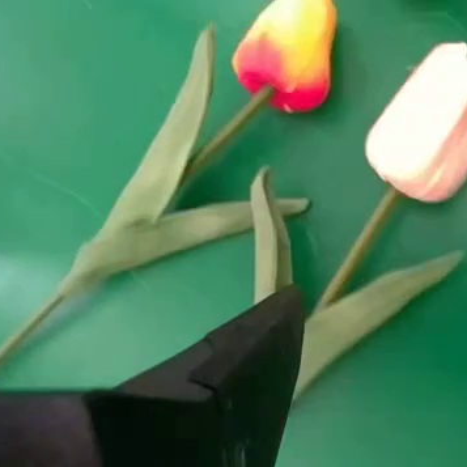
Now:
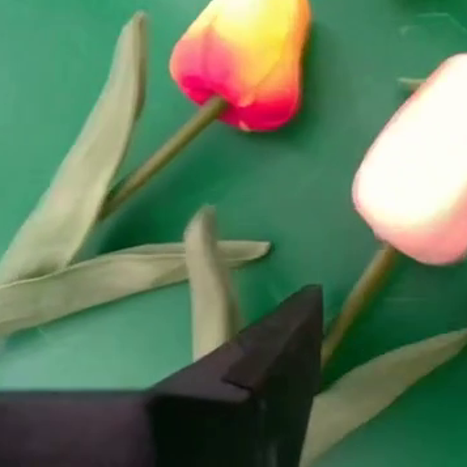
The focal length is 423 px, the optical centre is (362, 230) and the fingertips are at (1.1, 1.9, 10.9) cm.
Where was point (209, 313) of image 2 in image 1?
[264, 258]
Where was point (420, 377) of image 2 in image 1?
[420, 293]
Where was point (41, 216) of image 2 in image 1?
[138, 180]
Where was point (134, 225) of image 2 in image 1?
[208, 187]
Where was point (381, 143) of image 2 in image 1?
[386, 113]
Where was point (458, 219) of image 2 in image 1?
[443, 165]
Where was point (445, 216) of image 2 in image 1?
[432, 164]
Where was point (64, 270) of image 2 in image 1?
[156, 222]
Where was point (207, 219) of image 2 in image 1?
[265, 178]
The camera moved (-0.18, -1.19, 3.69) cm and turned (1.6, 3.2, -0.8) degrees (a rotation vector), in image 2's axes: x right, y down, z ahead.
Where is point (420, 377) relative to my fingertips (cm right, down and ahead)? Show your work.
In image 1: (420, 293)
Lens distortion: small
Corrected for the turn = (420, 293) rotated by (-1.6, -3.2, 0.8) degrees = (395, 305)
Parallax in y = 305 - 377 = -72 px
Pixels from centre = 305 - 230 = 75 px
Depth = (focal length × move down - pixels from centre × move ahead) / parallax = (423 × (-1.19) - 75 × 3.69) / (-72) = (-503.37 - 276.75) / (-72) = -780.12 / (-72) = 10.8 cm
Right of the camera = (x - centre x) × depth / focal length = (420 - 362) × 10.8 / 423 = 1.5 cm
Down from the camera = (y - centre y) × depth / focal length = (377 - 230) × 10.8 / 423 = 3.8 cm
Offset = (right, down, depth) - fingertips = (1.5, 3.8, 10.8) - (1.1, 1.9, 10.9) = (0.4, 1.9, -0.1) cm
Would closing now pinch that exact spot? maybe
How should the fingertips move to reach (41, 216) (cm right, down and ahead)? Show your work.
In image 1: (138, 180)
Lens distortion: small
Corrected for the turn = (138, 180) rotated by (-1.6, -3.2, 0.8) degrees = (108, 187)
Parallax in x = 108 - 41 = 67 px
Pixels from centre = 108 - 362 = -254 px
Depth = (focal length × move right - pixels from centre × move ahead) / parallax = (423 × (-0.18) - (-254) × 3.69) / 67 = (-76.14 - (-937.26)) / 67 = 861.12 / 67 = 12.9 cm
Right of the camera = (x - centre x) × depth / focal length = (41 - 362) × 12.9 / 423 = -9.8 cm
Down from the camera = (y - centre y) × depth / focal length = (216 - 230) × 12.9 / 423 = -0.4 cm
Offset = (right, down, depth) - fingertips = (-9.8, -0.4, 12.9) - (1.1, 1.9, 10.9) = (-10.9, -2.3, 2.0) cm
Would closing now pinch that exact spot? no
